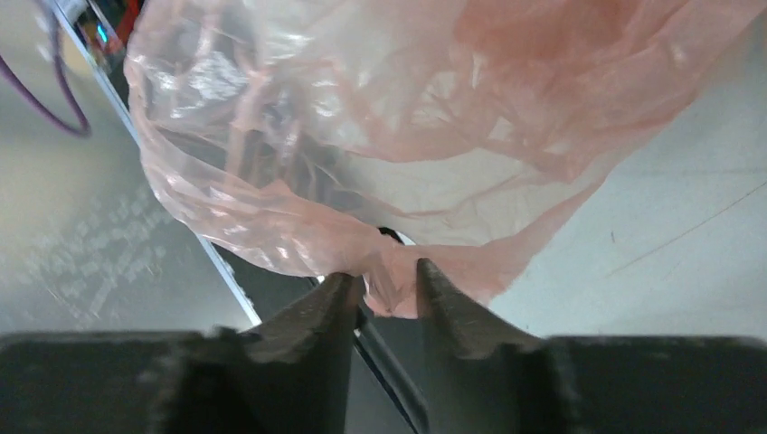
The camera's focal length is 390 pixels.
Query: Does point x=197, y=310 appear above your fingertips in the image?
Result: no
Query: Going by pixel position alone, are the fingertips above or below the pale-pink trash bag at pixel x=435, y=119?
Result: below
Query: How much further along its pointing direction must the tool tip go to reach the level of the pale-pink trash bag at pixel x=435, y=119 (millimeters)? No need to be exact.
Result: 119
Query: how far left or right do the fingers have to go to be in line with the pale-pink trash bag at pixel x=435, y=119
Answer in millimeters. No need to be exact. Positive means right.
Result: 32
